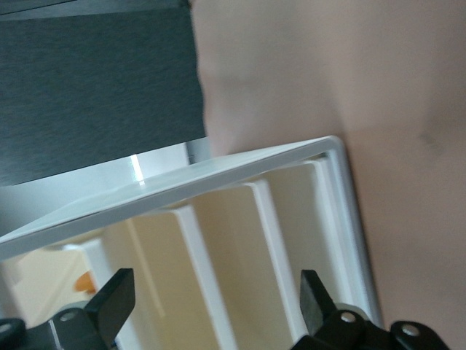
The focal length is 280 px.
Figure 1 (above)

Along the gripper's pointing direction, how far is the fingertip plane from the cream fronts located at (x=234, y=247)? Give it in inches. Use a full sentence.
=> The axial distance from the jaws to the cream fronts located at (x=234, y=247) is 4.3 inches.
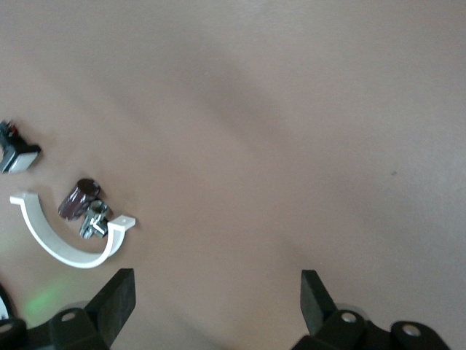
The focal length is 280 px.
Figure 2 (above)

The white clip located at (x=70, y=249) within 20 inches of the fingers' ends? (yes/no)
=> Yes
